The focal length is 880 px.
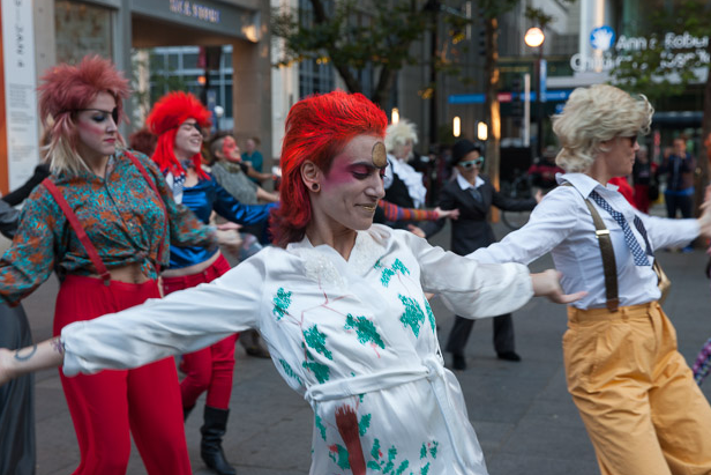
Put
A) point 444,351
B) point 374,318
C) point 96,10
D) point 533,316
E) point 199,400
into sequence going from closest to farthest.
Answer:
point 374,318
point 199,400
point 444,351
point 533,316
point 96,10

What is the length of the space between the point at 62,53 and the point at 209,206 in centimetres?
986

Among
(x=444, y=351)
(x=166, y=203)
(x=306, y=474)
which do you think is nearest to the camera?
(x=166, y=203)

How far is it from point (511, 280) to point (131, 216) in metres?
1.74

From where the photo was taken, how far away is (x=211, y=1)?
18253 mm

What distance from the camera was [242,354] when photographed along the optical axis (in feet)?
26.8

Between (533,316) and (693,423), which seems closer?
(693,423)

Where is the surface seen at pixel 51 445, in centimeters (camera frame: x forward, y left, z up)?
(535, 185, -127)

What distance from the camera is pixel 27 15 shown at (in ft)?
42.8

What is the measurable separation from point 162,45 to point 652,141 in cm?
2237

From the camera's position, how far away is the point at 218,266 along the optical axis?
5.42 meters

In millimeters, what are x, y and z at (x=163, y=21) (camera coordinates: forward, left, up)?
(16966, 3690, 4144)

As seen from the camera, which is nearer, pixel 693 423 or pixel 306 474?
pixel 693 423

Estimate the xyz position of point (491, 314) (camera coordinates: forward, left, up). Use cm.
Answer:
(250, -39, -22)

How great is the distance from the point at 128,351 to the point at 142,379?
126cm

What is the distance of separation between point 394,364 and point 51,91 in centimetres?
221

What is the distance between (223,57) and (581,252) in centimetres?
5012

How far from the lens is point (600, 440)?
3259mm

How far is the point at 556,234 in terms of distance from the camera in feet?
10.9

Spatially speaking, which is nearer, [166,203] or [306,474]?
[166,203]

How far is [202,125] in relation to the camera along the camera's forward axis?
5722mm

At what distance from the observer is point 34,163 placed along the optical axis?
13.2 metres

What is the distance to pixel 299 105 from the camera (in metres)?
2.33
